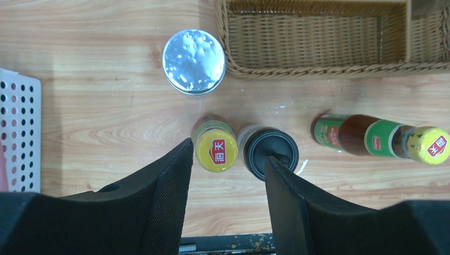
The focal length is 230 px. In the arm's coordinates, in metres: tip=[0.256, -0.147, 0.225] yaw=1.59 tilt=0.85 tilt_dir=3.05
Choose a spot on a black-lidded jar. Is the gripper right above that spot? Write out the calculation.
Black-lidded jar: pixel (265, 142)
Where the gripper would land: (224, 153)
Gap right in the picture ≈ 0.053 m
Gap up in the picture ≈ 0.003 m
Picture right, in the arm's axes = (cos(yaw), sin(yaw)) = (cos(1.59), sin(1.59)) = (-0.019, 1.000)
Picture up, in the arm's axes = (-sin(yaw), cos(yaw)) = (-1.000, -0.019)
Move = gap right × picture right + gap up × picture up = 0.053 × (-0.019, 1.000) + 0.003 × (-1.000, -0.019) = (-0.004, 0.053) m
Goal = tip + move = (0.256, -0.147) + (-0.004, 0.053) = (0.252, -0.094) m
Distance to move = √((-0.004)² + 0.053²) = 0.053 m
Lined up (within 0.02 m)? 0.053 ≥ 0.02, so no
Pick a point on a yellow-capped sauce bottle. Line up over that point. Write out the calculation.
Yellow-capped sauce bottle: pixel (363, 135)
Where the gripper would land: (224, 153)
Gap right in the picture ≈ 0.162 m
Gap up in the picture ≈ 0.012 m
Picture right, in the arm's axes = (cos(yaw), sin(yaw)) = (cos(1.59), sin(1.59)) = (-0.019, 1.000)
Picture up, in the arm's axes = (-sin(yaw), cos(yaw)) = (-1.000, -0.019)
Move = gap right × picture right + gap up × picture up = 0.162 × (-0.019, 1.000) + 0.012 × (-1.000, -0.019) = (-0.015, 0.162) m
Goal = tip + move = (0.256, -0.147) + (-0.015, 0.162) = (0.241, 0.015) m
Distance to move = √((-0.015)² + 0.162²) = 0.163 m
Lined up to begin with (within 0.02 m)? 0.163 ≥ 0.02, so no
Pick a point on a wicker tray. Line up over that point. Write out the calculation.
Wicker tray: pixel (303, 39)
Where the gripper would land: (224, 153)
Gap right in the picture ≈ 0.138 m
Gap up in the picture ≈ 0.156 m
Picture right, in the arm's axes = (cos(yaw), sin(yaw)) = (cos(1.59), sin(1.59)) = (-0.019, 1.000)
Picture up, in the arm's axes = (-sin(yaw), cos(yaw)) = (-1.000, -0.019)
Move = gap right × picture right + gap up × picture up = 0.138 × (-0.019, 1.000) + 0.156 × (-1.000, -0.019) = (-0.159, 0.135) m
Goal = tip + move = (0.256, -0.147) + (-0.159, 0.135) = (0.097, -0.012) m
Distance to move = √((-0.159)² + 0.135²) = 0.209 m
Lined up to begin with (within 0.02 m)? 0.209 ≥ 0.02, so no
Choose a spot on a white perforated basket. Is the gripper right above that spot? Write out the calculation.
White perforated basket: pixel (20, 87)
Where the gripper would land: (224, 153)
Gap right in the picture ≈ -0.249 m
Gap up in the picture ≈ 0.065 m
Picture right, in the arm's axes = (cos(yaw), sin(yaw)) = (cos(1.59), sin(1.59)) = (-0.019, 1.000)
Picture up, in the arm's axes = (-sin(yaw), cos(yaw)) = (-1.000, -0.019)
Move = gap right × picture right + gap up × picture up = -0.249 × (-0.019, 1.000) + 0.065 × (-1.000, -0.019) = (-0.060, -0.250) m
Goal = tip + move = (0.256, -0.147) + (-0.060, -0.250) = (0.196, -0.397) m
Distance to move = √((-0.060)² + (-0.250)²) = 0.257 m
Lined up (within 0.02 m)? 0.257 ≥ 0.02, so no
